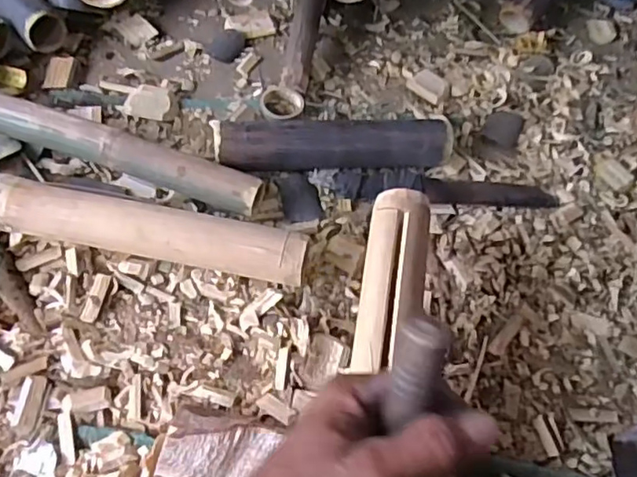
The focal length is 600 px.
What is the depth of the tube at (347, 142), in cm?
69.3
